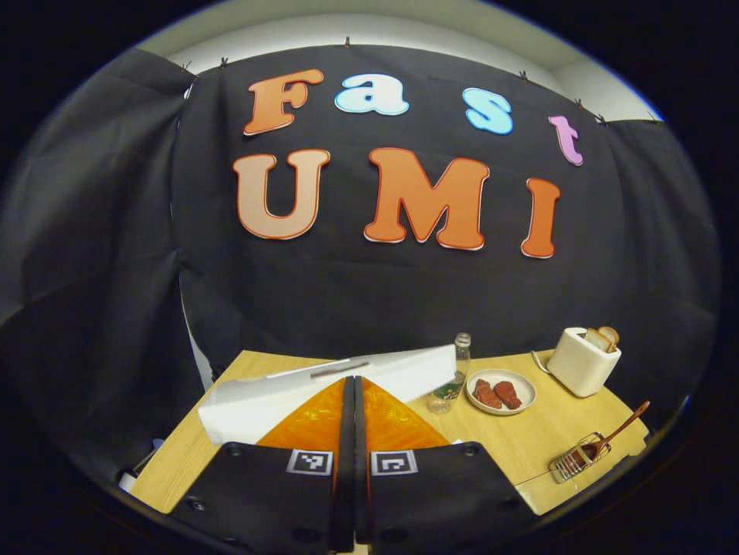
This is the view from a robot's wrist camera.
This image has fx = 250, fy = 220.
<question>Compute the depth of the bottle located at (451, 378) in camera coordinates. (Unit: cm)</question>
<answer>Close to 19.9 cm.</answer>
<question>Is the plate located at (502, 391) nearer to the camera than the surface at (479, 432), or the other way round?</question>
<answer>The surface at (479, 432) sits closer.</answer>
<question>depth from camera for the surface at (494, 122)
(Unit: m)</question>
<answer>About 0.576 m from the camera.</answer>
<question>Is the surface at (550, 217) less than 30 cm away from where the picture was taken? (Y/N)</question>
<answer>N</answer>
